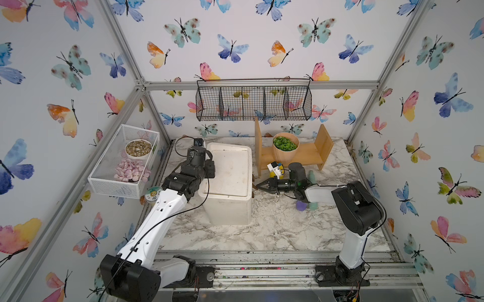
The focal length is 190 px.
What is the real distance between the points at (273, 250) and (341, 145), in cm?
77.8
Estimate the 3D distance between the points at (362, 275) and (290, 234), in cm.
30.5
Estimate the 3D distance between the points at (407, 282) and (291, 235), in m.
0.468
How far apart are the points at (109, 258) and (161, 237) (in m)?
0.101
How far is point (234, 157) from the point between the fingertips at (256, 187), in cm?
17.2
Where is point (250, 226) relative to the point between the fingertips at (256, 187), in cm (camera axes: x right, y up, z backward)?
-2.8, -18.6, -1.4
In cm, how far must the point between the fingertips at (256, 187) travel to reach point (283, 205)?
19.1
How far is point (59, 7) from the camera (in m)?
0.578
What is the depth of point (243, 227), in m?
0.879
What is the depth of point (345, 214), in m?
0.532
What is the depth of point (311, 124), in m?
1.189
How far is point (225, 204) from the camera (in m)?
0.716
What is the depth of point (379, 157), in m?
0.984
